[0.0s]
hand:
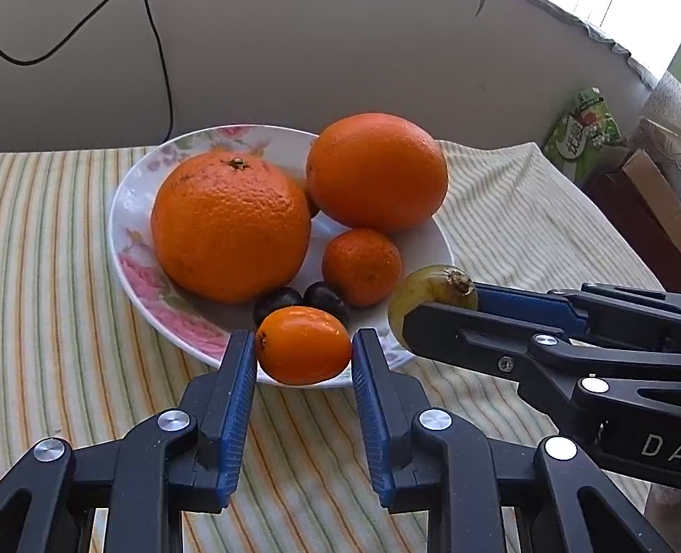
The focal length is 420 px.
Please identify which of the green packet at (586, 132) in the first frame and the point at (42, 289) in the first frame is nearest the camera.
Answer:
The point at (42, 289) in the first frame
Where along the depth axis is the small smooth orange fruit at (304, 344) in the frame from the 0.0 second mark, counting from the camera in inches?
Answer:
4.4 inches
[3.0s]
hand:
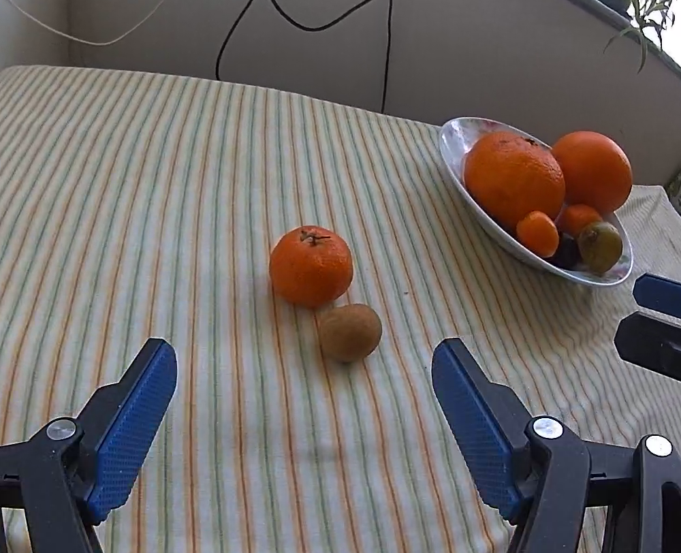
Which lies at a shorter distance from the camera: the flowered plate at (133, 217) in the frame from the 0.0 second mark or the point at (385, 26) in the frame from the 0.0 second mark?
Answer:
The flowered plate at (133, 217) in the frame from the 0.0 second mark
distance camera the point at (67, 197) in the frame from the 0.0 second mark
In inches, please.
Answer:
8.1 inches
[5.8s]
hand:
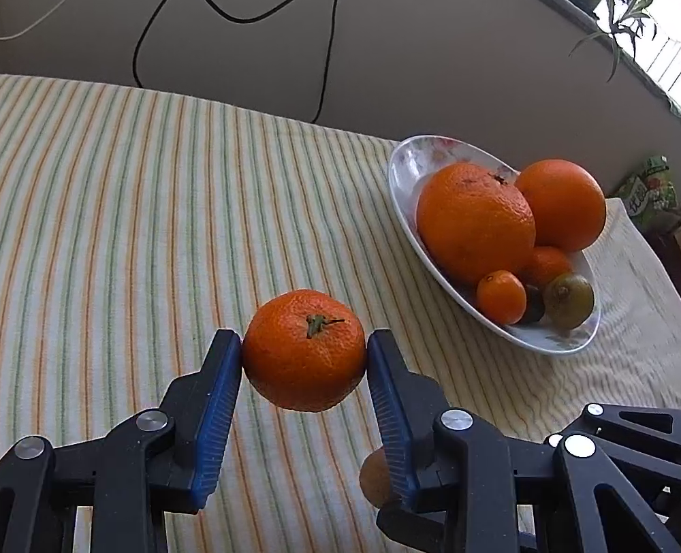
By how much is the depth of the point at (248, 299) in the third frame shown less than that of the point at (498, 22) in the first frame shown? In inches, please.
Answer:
13.1 inches
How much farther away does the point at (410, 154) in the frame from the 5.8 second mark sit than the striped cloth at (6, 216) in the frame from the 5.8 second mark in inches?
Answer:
4.7 inches
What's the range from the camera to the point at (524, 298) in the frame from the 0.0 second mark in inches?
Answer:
5.9 inches
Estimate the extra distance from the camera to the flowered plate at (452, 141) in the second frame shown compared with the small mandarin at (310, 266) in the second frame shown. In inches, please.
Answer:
4.4 inches
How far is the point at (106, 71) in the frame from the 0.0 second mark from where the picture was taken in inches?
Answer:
13.9 inches
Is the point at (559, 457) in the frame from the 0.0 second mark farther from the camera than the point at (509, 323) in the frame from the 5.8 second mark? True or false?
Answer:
False
